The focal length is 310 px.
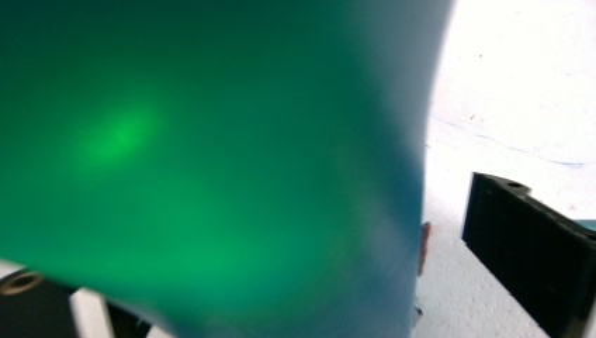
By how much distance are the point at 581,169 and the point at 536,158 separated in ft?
0.066

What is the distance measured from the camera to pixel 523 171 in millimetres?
170

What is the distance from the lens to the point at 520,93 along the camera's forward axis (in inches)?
8.15

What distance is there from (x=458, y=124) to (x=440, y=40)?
105mm

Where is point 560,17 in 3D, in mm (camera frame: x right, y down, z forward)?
(216, -124, 250)

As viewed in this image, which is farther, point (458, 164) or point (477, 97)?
point (477, 97)

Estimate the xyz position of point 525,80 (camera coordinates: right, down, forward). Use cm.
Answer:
(16.0, -6.2, 21.4)

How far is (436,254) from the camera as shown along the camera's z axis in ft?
0.499

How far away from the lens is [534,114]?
193 millimetres

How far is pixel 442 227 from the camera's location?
16.0 centimetres

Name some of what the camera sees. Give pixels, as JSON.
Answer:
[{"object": "blue plastic detergent bottle", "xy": [212, 161]}]

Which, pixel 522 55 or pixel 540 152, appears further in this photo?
pixel 522 55

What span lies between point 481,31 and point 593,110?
0.114 m

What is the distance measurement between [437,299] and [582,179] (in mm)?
104

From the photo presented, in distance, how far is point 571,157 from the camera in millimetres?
169

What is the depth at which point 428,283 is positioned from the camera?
5.67 inches

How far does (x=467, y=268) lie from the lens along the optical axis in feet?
0.475
